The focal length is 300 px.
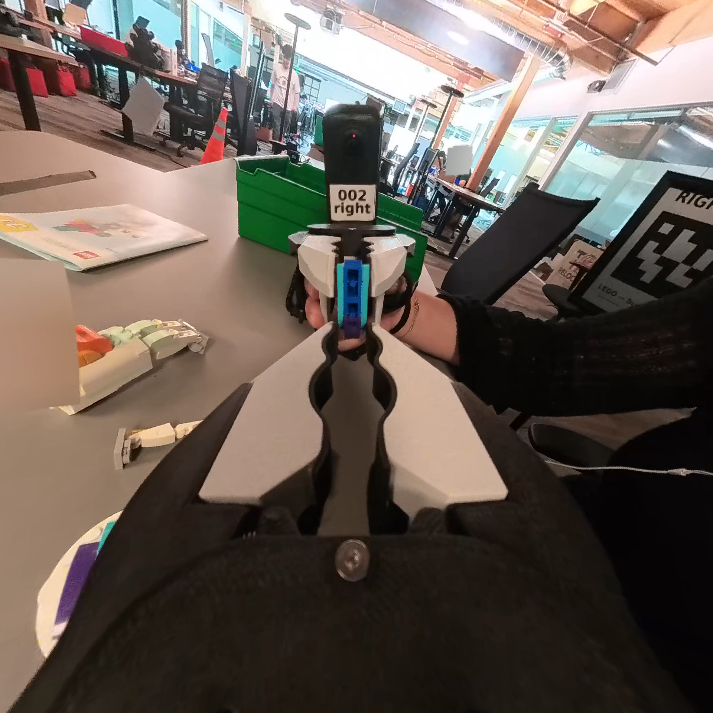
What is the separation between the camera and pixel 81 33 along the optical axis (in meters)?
3.00

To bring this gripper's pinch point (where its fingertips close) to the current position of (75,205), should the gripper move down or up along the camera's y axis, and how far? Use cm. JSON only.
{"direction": "up", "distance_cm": 17.3}

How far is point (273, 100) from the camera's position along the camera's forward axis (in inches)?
182.44

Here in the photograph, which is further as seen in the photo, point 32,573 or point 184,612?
point 32,573

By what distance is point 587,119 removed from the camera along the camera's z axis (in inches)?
181.50

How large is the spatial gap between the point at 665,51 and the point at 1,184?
21.087 ft

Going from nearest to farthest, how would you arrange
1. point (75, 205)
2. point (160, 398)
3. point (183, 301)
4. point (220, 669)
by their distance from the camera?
point (220, 669)
point (160, 398)
point (183, 301)
point (75, 205)

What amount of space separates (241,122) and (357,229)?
2130 mm

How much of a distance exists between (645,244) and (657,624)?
2.512ft

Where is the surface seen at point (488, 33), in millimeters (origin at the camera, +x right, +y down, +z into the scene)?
(1886, -4596, 4262)

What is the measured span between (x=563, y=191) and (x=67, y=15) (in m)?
7.20

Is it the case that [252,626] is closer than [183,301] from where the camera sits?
Yes

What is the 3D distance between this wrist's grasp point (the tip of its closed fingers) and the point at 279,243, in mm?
366

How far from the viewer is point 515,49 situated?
4391mm

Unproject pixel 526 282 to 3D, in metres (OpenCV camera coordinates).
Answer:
(2.485, -1.087, 4.366)

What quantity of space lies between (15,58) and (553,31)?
587.8 centimetres

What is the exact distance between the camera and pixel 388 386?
10.0 centimetres

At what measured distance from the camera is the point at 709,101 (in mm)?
3156

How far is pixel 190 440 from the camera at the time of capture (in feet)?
0.25

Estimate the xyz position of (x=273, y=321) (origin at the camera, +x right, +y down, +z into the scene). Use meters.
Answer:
(-0.089, -0.037, 0.321)

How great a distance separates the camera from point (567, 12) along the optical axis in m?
3.76

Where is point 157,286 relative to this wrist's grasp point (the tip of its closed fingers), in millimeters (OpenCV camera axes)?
(-201, -55, 149)

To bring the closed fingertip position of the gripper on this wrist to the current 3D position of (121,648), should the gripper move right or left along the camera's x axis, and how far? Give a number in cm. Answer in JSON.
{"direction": "left", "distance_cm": 3.2}

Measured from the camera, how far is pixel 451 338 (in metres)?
0.34

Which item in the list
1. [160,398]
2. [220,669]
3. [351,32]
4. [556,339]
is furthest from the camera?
[351,32]

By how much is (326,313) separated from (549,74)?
275.44 inches
